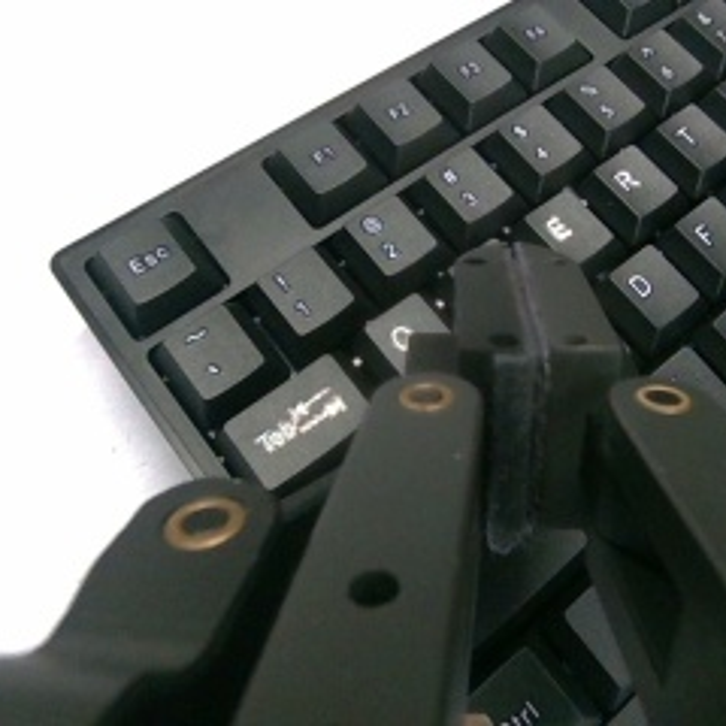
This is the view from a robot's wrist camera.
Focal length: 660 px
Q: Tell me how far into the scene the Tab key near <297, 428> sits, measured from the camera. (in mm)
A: 108
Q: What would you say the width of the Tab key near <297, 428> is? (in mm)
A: 14
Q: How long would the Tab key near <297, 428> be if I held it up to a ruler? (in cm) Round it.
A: 2
